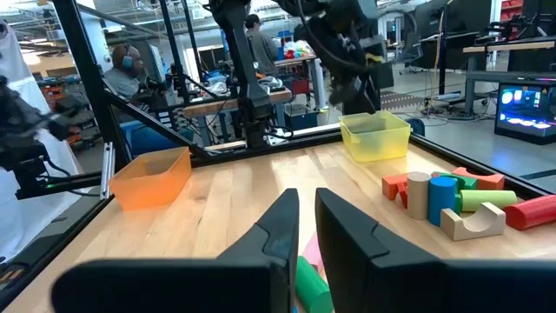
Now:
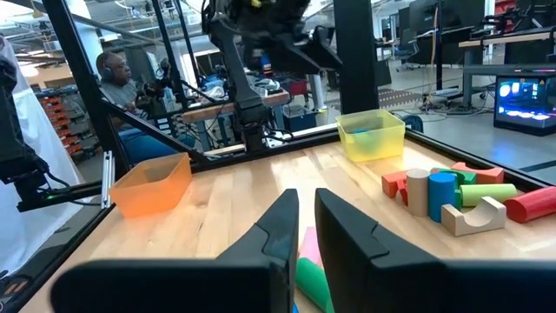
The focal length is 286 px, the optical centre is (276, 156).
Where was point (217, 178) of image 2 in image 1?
[217, 174]
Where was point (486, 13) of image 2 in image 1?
[492, 19]
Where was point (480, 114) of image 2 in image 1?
[482, 120]
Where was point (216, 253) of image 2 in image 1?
[215, 250]
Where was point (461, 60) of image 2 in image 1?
[465, 65]
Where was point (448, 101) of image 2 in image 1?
[450, 106]
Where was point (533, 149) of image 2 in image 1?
[534, 157]
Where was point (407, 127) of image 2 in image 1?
[410, 130]
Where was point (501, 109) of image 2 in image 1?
[503, 117]
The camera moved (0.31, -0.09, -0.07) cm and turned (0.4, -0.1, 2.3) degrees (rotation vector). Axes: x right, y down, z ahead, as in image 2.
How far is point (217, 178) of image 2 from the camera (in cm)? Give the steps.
In image 1: (217, 174)
Lens distortion: small
Without the rotation = (217, 174) rotated by (-0.4, 0.1, -2.3) degrees = (218, 178)
Disparity in x = 218 − 217 = 1 px, too small to triangulate
Depth ≈ 70.2 cm
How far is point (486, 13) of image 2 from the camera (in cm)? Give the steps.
In image 1: (492, 19)
Lens distortion: small
Without the rotation = (492, 19) rotated by (-0.4, 0.1, -2.3) degrees = (486, 13)
Disparity in x = 486 − 486 = 0 px, too small to triangulate
Depth ≈ 323.6 cm
